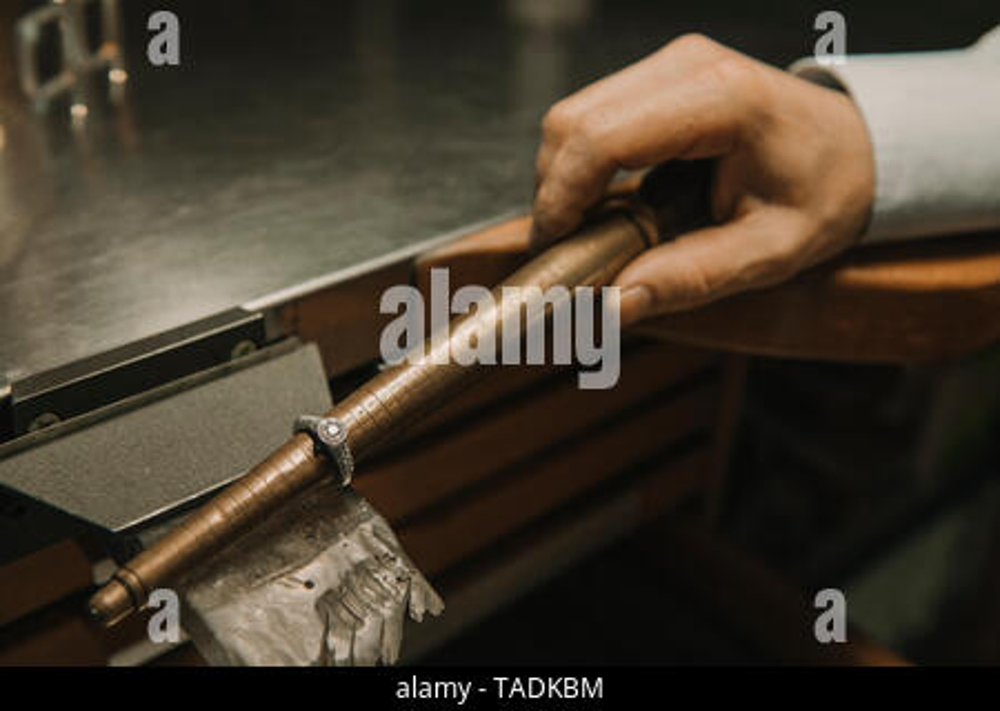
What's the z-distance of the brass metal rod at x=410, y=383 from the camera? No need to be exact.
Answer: 19 in
